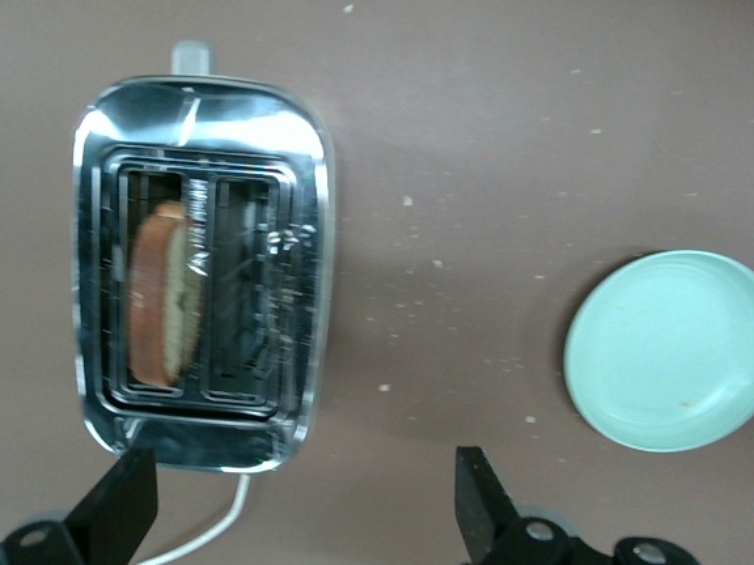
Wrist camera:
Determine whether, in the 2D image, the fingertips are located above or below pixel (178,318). below
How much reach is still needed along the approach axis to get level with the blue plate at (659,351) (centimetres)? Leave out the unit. 31.6
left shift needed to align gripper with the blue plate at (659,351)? nope
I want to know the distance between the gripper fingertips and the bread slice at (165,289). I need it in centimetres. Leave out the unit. 14.3
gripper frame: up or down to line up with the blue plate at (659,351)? down
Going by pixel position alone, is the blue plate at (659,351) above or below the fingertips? above
